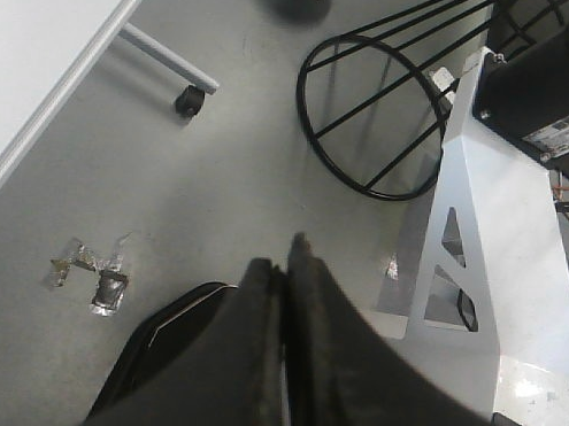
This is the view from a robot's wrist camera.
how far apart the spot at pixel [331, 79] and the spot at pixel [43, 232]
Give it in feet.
approx. 2.6 ft
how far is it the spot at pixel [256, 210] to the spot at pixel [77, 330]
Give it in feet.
approx. 1.4 ft
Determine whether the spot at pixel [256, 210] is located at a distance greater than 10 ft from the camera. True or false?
false
